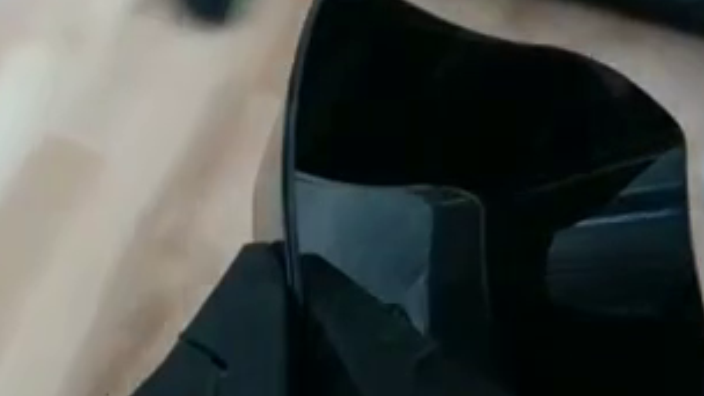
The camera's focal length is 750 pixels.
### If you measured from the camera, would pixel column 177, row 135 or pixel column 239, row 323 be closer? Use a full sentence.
Looking at pixel column 177, row 135 and pixel column 239, row 323, the camera sits closer to pixel column 239, row 323.

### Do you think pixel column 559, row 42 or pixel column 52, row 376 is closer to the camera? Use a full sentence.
In the depth comparison of pixel column 559, row 42 and pixel column 52, row 376, the closer one is pixel column 52, row 376.

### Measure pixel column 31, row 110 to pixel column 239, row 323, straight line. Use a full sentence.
The actual distance between pixel column 31, row 110 and pixel column 239, row 323 is close to 14.1 inches.

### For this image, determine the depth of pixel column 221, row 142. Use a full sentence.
In camera coordinates, pixel column 221, row 142 has a depth of 15.8 inches.

